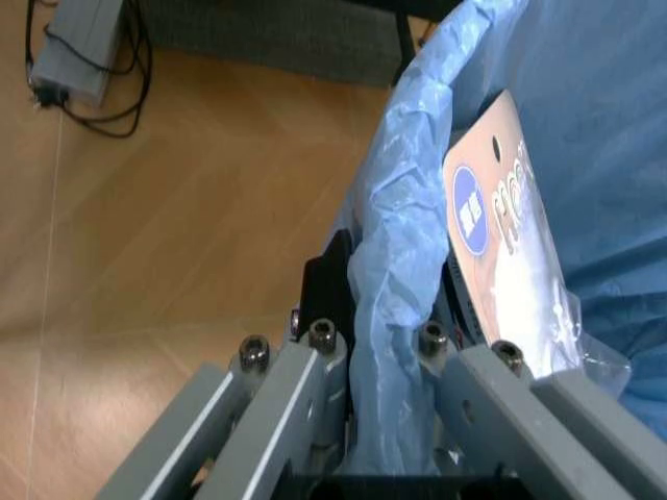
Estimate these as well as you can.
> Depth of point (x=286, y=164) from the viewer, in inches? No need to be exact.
It's 37 in away.
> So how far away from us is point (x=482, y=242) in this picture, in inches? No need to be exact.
4 in from the camera.
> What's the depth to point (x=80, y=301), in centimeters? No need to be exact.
The depth is 69 cm.
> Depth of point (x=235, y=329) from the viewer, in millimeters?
Somewhere near 781 mm.
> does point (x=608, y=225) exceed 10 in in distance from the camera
No.
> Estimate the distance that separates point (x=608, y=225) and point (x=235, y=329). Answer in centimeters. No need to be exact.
Just about 73 cm.
